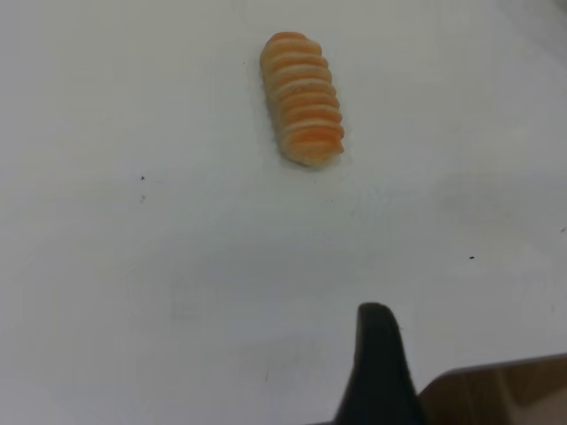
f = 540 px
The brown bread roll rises 4.1 cm from the table.
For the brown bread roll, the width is 6.2 cm.
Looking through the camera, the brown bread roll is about 48.4 cm away.
